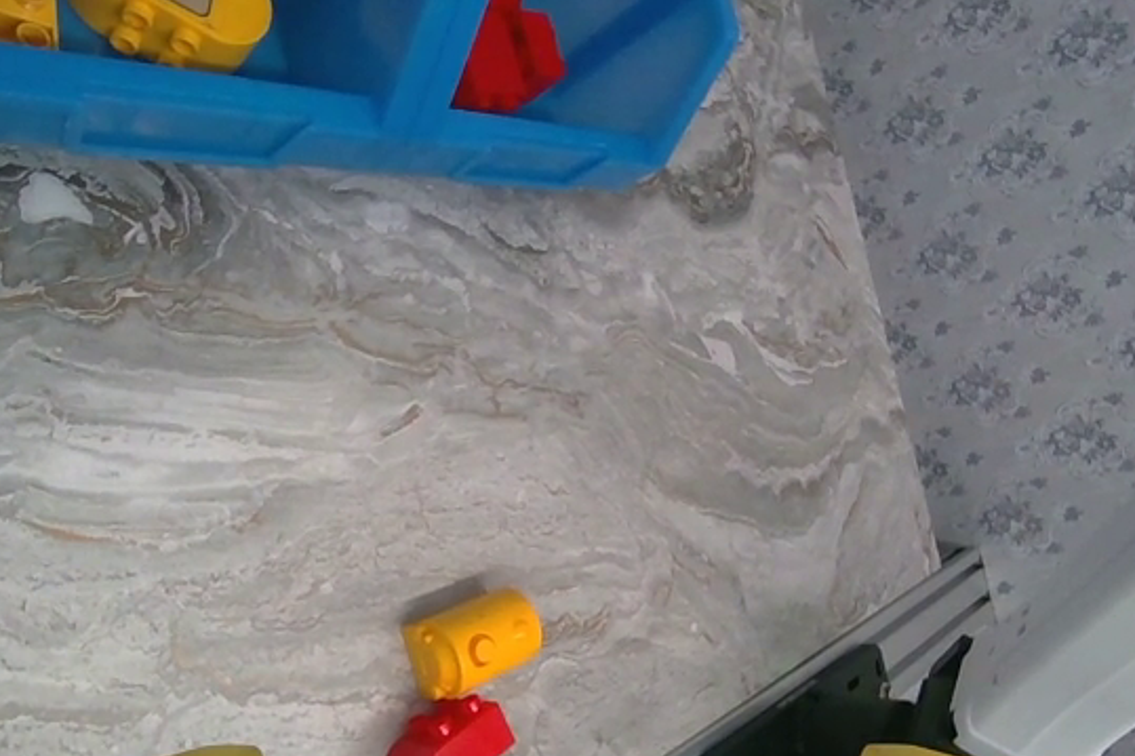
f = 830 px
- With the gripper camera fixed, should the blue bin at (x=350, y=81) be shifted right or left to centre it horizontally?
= right
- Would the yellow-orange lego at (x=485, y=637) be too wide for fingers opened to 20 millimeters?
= Yes.
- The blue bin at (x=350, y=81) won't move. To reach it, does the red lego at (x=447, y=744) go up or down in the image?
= up
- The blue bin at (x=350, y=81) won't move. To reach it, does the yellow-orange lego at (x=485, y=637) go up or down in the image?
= up
